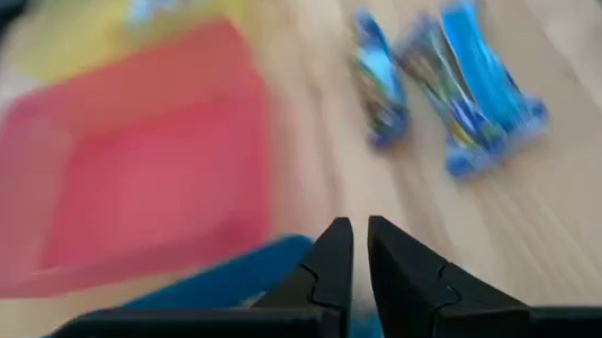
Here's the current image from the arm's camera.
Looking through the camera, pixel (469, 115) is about 23.0 cm away.
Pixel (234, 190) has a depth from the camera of 30.4 cm.
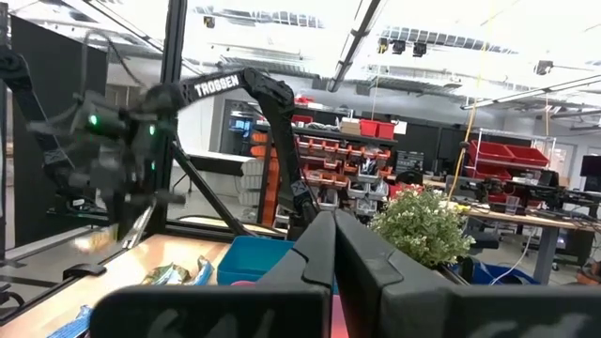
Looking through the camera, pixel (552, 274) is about 296.6 cm away.
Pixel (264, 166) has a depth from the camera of 272.0 cm.
